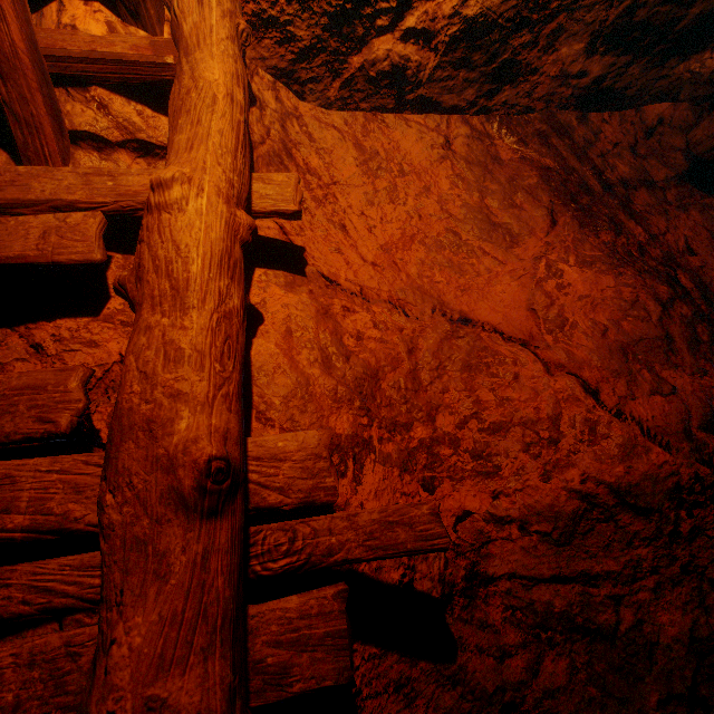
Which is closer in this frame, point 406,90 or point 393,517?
point 393,517

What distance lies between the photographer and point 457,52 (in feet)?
8.00

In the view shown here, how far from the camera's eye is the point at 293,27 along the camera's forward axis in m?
2.18

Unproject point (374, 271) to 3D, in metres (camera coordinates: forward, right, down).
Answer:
(2.27, 0.11, -0.54)

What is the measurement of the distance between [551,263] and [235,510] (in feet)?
7.66

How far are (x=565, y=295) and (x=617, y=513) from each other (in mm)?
1238

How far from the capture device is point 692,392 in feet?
6.56

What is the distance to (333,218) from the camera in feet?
7.90

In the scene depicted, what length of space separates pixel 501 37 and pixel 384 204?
1324 millimetres

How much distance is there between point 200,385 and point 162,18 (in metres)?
2.11

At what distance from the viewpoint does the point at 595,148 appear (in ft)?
9.43

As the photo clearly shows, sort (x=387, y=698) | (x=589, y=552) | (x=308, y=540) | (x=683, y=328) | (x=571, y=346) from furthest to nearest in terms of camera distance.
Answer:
(x=683, y=328), (x=571, y=346), (x=589, y=552), (x=387, y=698), (x=308, y=540)

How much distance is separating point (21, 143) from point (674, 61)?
4262 mm

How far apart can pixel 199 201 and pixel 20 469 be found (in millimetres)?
1044

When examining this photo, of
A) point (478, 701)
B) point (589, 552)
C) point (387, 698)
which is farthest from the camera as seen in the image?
point (589, 552)

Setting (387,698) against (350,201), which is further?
(350,201)

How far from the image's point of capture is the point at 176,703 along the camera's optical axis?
75cm

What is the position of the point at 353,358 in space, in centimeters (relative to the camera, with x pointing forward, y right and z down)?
(181, -2, 1)

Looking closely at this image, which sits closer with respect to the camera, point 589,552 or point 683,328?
point 589,552

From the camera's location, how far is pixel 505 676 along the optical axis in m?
1.52

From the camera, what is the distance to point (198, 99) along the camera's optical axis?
1.49 meters

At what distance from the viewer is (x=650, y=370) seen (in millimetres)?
2004

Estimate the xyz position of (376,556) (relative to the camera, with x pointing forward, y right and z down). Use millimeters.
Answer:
(1168, 64, 652)
